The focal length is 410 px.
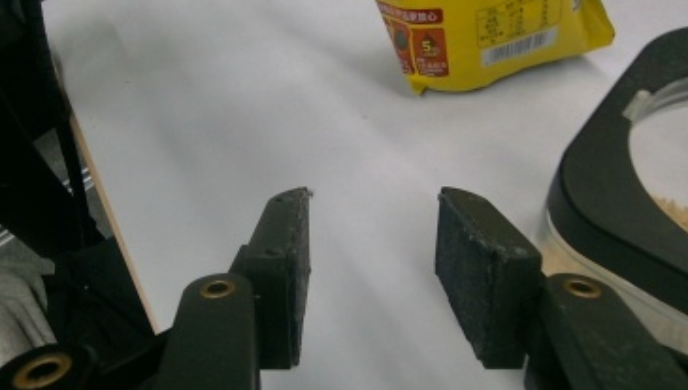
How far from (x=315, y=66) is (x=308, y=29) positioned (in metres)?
0.039

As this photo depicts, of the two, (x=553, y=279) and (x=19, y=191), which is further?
(x=19, y=191)

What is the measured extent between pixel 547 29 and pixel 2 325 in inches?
12.65

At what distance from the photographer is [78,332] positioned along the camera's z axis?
0.256 m

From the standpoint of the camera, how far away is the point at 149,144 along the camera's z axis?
0.253 metres

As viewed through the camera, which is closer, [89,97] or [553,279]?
[553,279]

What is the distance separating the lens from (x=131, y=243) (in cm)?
21.8

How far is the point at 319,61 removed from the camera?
258mm

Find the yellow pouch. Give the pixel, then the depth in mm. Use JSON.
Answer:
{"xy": [491, 32], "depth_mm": 185}

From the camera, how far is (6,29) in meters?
0.248

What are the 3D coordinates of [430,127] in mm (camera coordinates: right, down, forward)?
(45, -35, 214)

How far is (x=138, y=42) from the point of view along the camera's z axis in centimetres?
31.3

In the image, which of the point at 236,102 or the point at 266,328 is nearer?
the point at 266,328

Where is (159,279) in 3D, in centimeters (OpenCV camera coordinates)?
(-9.2, 4.2, 20.2)

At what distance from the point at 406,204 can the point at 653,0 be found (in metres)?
0.180

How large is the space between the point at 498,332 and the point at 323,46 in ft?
0.750

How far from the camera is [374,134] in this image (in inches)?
8.63

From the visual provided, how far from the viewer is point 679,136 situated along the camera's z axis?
18.1cm
